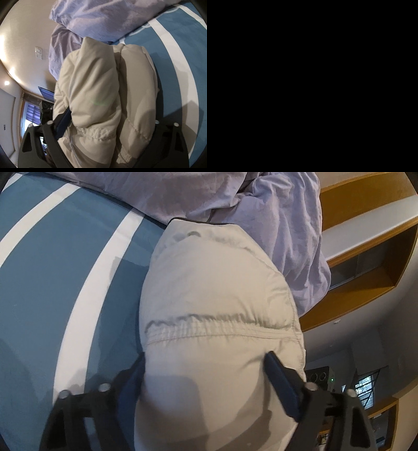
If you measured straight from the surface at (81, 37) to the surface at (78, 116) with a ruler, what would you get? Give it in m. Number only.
0.365
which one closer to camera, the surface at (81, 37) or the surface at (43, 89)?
surface at (81, 37)
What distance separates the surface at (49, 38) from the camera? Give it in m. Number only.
0.423
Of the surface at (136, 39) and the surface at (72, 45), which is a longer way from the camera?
surface at (72, 45)
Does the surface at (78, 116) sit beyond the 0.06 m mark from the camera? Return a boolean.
True
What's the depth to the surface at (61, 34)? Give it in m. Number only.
0.334
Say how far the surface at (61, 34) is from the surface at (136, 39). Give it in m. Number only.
0.387
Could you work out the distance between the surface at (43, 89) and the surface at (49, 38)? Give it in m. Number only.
0.909
